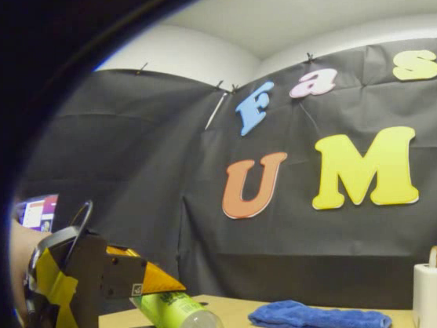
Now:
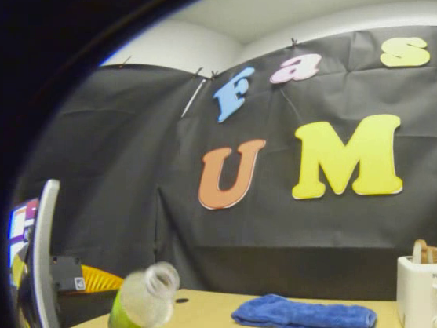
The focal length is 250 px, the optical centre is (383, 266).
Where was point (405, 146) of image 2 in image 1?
[420, 157]
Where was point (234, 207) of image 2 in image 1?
[257, 217]
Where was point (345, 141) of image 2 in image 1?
[363, 153]
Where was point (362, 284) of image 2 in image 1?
[380, 293]
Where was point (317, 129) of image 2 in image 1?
[336, 142]
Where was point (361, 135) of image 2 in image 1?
[378, 147]
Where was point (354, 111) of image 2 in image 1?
[370, 124]
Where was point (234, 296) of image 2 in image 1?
[254, 302]
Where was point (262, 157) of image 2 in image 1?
[284, 169]
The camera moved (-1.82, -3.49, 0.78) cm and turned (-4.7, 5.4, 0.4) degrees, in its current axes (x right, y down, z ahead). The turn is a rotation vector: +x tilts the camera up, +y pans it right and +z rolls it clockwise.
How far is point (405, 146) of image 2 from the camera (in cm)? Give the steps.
Match in image 1: (420, 157)
Lens distortion: too large to triangulate
Depth ≈ 68.4 cm
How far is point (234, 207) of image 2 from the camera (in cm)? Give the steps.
Match in image 1: (257, 217)
Lens distortion: too large to triangulate
Depth ≈ 77.6 cm
